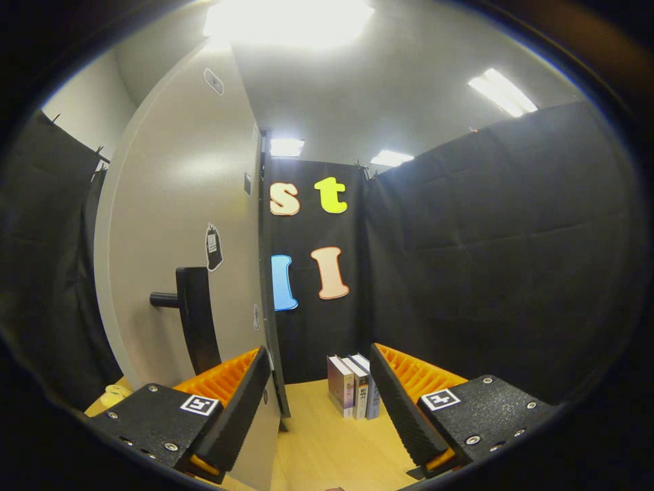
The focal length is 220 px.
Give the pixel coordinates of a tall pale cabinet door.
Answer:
(178, 225)

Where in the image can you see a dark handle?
(195, 320)

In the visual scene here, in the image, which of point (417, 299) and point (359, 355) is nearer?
point (359, 355)

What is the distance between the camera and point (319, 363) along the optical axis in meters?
0.97

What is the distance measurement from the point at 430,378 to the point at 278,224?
1.13 meters

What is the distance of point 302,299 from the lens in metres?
1.05

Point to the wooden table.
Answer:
[328, 436]

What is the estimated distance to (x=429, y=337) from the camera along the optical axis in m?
0.82

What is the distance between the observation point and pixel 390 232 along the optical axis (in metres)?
1.14

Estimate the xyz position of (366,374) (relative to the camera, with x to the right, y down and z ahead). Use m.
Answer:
(0.101, 0.365, 0.460)

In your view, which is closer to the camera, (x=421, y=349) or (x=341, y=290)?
(x=421, y=349)

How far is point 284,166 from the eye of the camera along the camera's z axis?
50.70 inches

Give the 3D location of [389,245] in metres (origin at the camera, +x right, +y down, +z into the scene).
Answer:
(0.322, -0.004, 1.124)

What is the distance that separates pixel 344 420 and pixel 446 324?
0.59m

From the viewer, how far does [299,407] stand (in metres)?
0.55

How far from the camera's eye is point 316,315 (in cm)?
104.4

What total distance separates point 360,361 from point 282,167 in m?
1.24

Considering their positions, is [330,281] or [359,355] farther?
[330,281]

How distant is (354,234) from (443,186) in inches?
22.50

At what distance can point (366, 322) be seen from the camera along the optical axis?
1109 millimetres
